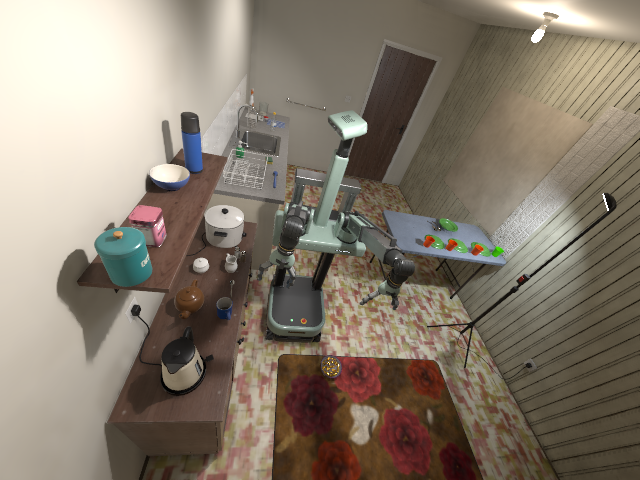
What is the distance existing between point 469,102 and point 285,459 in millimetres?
4298

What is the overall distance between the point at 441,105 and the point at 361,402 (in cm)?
422.7

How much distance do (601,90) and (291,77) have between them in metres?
3.307

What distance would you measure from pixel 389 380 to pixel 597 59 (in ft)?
10.213

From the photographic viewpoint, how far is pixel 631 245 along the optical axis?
1732 mm

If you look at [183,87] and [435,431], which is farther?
[435,431]

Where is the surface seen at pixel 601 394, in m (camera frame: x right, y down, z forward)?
(1.949, 1.070, 1.778)

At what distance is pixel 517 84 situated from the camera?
108.14 inches

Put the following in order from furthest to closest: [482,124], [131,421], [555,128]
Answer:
[482,124] → [555,128] → [131,421]

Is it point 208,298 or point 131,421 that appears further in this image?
point 208,298

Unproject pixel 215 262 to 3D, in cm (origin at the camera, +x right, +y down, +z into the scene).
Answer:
(-66.8, 14.4, 164.0)

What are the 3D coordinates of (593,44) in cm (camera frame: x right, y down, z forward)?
(224.4, -160.4, 210.6)

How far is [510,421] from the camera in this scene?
7.112 feet

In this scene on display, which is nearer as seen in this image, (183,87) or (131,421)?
(131,421)

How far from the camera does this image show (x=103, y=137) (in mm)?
758

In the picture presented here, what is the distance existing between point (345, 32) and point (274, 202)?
2.807 m

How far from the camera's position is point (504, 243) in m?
2.642

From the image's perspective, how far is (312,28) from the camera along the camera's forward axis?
130.82 inches

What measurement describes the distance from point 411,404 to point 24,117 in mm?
2576

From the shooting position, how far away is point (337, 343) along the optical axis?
2303 millimetres

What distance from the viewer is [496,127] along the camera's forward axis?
115.49 inches

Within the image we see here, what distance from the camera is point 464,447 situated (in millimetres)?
1931

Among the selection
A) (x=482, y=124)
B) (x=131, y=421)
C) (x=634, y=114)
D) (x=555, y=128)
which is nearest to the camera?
(x=131, y=421)
